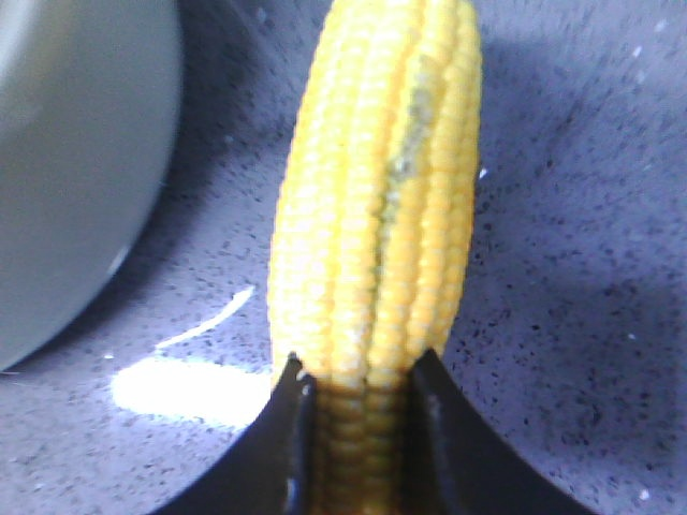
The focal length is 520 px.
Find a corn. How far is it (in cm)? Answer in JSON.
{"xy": [373, 225], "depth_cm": 9.3}
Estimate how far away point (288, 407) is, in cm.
9.0
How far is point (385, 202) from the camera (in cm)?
9.3
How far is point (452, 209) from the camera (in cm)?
9.8
